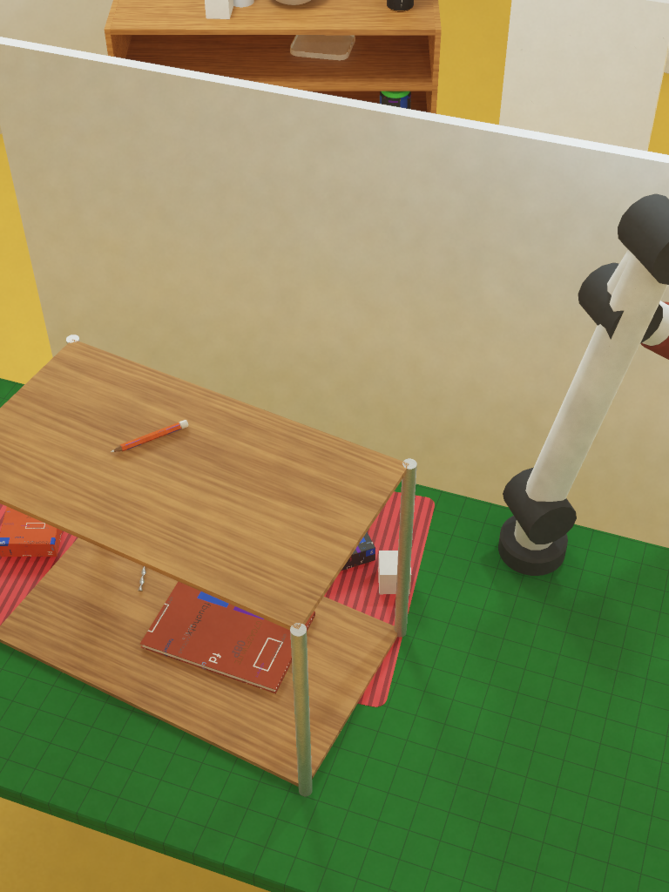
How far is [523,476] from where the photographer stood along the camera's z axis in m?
1.61

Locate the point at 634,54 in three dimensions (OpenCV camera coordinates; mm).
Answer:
(683, -891, 2752)

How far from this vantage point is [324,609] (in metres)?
1.61

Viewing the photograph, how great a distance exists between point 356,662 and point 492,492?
2.401 ft

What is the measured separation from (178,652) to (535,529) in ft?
1.61

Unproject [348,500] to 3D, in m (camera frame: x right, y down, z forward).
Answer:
(0.016, 0.060, 1.323)

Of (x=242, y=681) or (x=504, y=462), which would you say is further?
(x=504, y=462)

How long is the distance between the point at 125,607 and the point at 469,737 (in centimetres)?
48.3

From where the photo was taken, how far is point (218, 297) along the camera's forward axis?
210.4 centimetres

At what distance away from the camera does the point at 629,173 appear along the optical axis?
167.3cm

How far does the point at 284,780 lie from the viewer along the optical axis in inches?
56.65

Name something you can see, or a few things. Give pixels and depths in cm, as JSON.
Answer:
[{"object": "book", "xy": [221, 638], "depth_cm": 156.2}, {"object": "box", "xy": [27, 537], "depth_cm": 167.0}]

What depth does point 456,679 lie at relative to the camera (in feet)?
5.05

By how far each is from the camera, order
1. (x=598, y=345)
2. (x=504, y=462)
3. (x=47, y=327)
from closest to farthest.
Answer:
(x=598, y=345)
(x=504, y=462)
(x=47, y=327)

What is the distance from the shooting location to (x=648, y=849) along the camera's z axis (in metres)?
1.38

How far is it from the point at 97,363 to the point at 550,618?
676 mm

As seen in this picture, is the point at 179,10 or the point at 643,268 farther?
the point at 179,10

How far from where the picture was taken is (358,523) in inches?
51.14
